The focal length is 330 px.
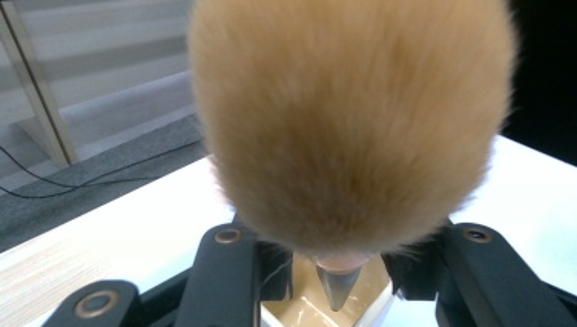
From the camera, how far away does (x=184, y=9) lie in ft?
4.54

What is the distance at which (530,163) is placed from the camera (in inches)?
17.45

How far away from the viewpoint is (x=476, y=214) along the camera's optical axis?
0.36 metres

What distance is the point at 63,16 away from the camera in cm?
107.9

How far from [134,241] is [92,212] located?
2.64 inches

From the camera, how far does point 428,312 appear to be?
26.6 centimetres

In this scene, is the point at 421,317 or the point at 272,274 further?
the point at 421,317

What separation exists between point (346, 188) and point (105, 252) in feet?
1.05

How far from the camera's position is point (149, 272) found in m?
0.28

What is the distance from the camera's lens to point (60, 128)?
1.23 m

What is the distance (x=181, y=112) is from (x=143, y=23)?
527 mm

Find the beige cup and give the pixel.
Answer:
[323, 318]

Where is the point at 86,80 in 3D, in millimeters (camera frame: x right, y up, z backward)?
(-731, 301, -1225)

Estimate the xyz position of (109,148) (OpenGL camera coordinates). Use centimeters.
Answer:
(-77.2, 6.7, -146.2)

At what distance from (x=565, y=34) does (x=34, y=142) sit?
1786 millimetres

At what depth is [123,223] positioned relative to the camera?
1.101 feet

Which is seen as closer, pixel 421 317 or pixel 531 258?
pixel 421 317

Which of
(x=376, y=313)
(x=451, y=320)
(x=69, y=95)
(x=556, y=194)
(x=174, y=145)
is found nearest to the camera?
(x=451, y=320)
